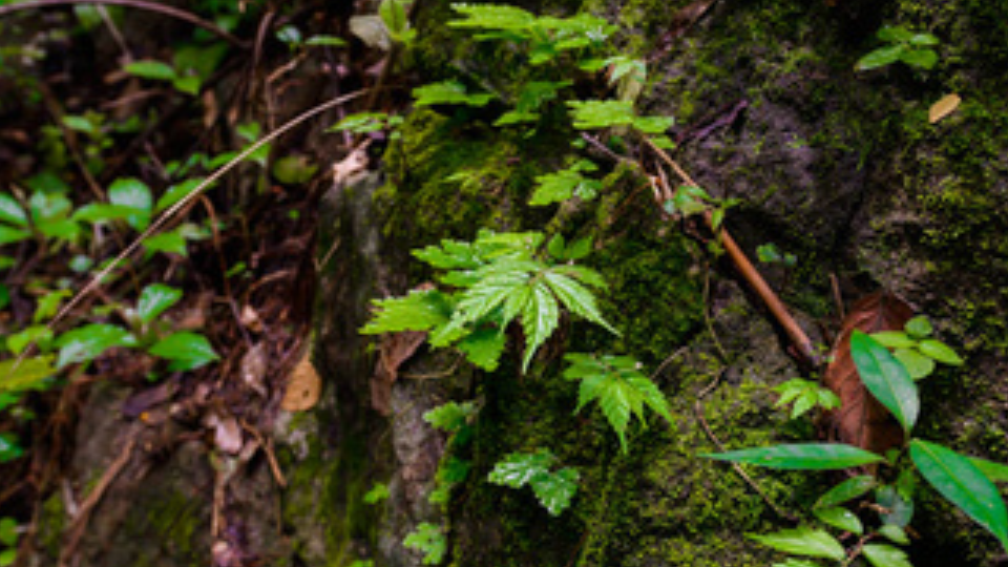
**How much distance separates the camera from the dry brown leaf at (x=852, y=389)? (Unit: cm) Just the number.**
47.9

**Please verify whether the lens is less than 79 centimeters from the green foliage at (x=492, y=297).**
yep

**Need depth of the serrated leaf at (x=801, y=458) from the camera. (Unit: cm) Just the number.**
40.1

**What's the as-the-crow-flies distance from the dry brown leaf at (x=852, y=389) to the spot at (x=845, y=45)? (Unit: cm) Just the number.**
25.2

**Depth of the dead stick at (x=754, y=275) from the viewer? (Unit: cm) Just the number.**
53.6

